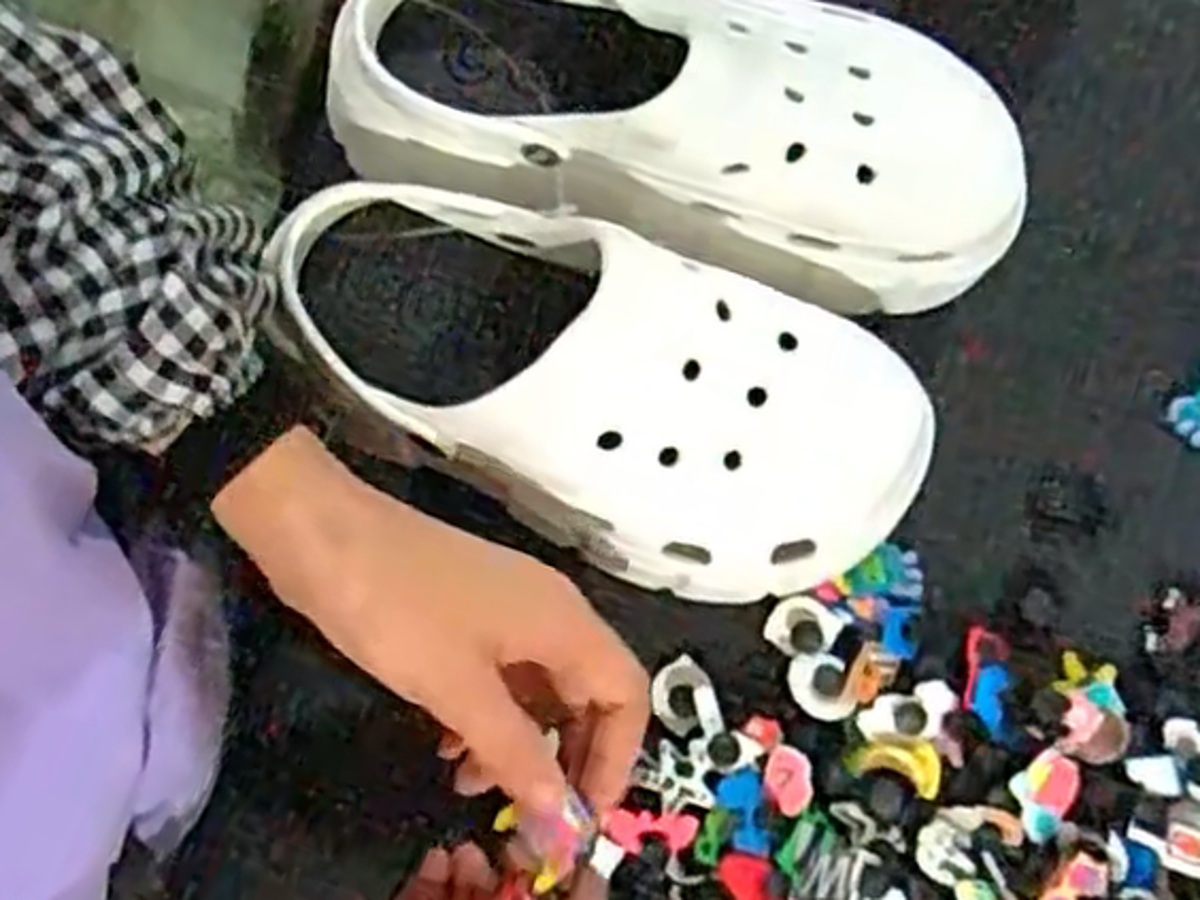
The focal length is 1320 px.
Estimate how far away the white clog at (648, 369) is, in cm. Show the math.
Endpoints: (266, 250), (912, 505)
True size ≈ 24.8 cm
Size in the image = √((912 − 266)² + (505 − 250)²) = 695 px
Depth = focal length × true size ÷ size in the image = 1320 × 24.8 ÷ 695 = 47.1 cm
